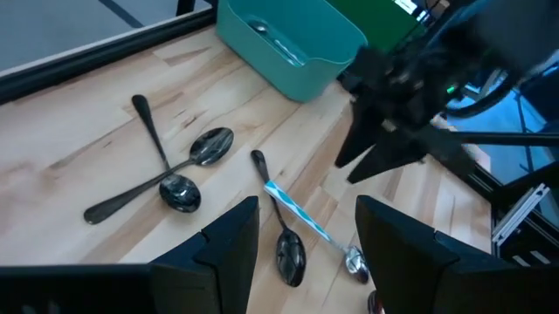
The dark spoon at <210, 147> is positioned to the gripper's left.
